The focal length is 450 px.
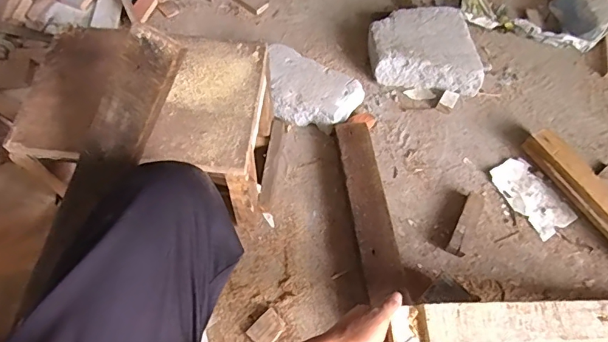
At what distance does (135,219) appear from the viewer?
0.42 m

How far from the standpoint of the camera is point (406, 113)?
88.8cm

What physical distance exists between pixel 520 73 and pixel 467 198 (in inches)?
13.37

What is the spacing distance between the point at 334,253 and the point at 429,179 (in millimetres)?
226

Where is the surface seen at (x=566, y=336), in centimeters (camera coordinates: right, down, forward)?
(34.8, 22.0, 59.3)

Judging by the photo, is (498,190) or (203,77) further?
(498,190)

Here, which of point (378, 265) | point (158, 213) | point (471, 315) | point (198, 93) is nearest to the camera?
point (158, 213)

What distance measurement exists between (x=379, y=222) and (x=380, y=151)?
16.2 centimetres

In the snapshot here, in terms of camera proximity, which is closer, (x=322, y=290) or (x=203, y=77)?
(x=203, y=77)

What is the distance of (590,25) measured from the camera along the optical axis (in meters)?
0.93

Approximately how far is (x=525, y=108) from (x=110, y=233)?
80.6 cm

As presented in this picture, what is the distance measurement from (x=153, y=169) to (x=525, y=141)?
0.68 metres

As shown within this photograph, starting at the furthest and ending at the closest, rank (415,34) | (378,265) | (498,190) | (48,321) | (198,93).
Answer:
(415,34) → (498,190) → (378,265) → (198,93) → (48,321)

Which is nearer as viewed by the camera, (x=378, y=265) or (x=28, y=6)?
(x=378, y=265)

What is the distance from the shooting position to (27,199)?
781 mm

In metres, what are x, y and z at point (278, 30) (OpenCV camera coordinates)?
(-0.056, -0.308, 0.982)

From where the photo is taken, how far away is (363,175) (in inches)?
30.35

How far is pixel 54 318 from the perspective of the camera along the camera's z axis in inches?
15.09

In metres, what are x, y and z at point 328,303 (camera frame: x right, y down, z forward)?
(0.039, 0.211, 0.712)

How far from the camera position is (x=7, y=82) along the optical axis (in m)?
0.91

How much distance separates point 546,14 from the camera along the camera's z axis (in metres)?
1.00

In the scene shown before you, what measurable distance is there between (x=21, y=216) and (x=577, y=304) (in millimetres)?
881

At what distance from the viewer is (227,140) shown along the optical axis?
0.60m
